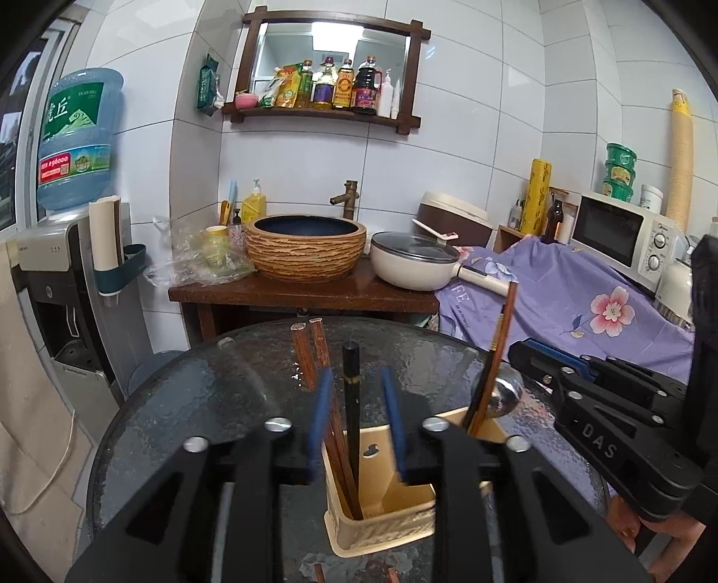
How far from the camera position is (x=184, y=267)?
0.675 meters

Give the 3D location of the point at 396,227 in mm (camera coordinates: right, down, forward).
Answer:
(161, -315, 1136)

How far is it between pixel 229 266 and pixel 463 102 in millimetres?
1142

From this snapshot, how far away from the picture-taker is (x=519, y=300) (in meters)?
0.725

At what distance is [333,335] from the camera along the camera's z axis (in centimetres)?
57.1

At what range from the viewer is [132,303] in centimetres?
65.7

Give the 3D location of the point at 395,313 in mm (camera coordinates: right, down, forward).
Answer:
(108, 36, 801)

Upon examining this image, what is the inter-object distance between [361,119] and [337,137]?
11.9 cm

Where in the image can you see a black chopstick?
(351, 404)

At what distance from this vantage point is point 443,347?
56.9 centimetres

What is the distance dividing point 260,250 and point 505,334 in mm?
674

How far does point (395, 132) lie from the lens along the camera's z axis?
0.951m

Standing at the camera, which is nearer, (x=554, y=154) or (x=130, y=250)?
(x=130, y=250)

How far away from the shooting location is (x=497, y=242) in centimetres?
121.4

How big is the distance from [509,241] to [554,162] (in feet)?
1.605

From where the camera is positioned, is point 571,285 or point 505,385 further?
point 571,285

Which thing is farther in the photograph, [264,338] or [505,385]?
[264,338]

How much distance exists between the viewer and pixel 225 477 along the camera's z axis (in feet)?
0.198
